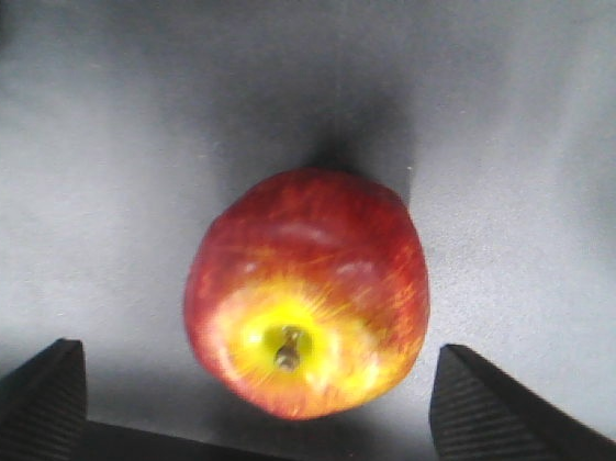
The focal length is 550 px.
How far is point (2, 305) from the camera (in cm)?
26.7
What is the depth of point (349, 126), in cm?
20.3
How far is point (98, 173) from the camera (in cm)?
23.2
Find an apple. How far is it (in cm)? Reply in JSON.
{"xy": [306, 291], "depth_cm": 13.7}
